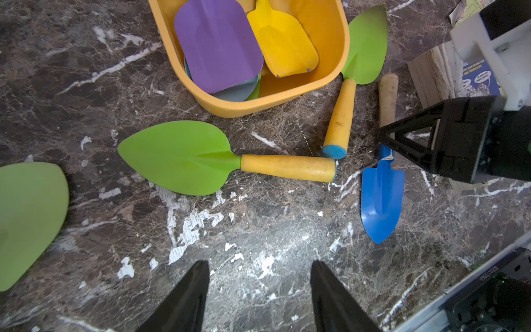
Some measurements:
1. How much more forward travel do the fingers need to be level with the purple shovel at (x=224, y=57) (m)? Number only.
0.145
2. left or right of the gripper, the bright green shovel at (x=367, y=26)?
right
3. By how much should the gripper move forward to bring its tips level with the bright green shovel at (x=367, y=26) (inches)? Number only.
9.4
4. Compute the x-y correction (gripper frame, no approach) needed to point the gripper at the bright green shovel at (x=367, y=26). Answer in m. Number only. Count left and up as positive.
-0.147, +0.131
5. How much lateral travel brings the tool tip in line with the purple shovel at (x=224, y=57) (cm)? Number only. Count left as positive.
+3.4
